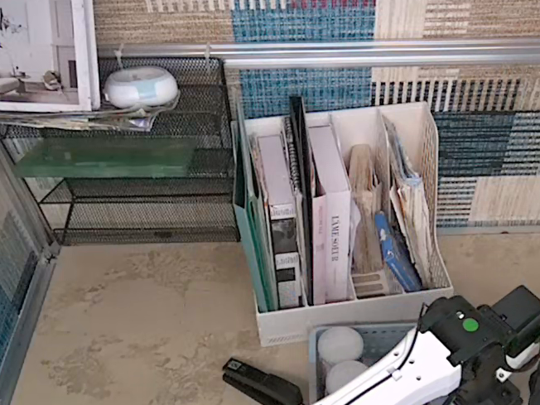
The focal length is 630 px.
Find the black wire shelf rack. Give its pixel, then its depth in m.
(166, 183), 1.180 m
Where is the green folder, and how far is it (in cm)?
(254, 218), 86.7 cm
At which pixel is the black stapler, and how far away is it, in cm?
(273, 391), 96.1 cm
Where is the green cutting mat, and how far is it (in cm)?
(55, 157), 99.4 cm
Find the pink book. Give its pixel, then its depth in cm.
(330, 171), 96.4 cm
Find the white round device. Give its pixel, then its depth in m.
(127, 86), 0.896 m
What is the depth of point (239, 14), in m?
0.93
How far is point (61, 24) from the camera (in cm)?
80.0
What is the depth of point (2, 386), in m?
1.08
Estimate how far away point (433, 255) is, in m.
1.08
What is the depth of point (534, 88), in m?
1.04
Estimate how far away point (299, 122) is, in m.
0.95
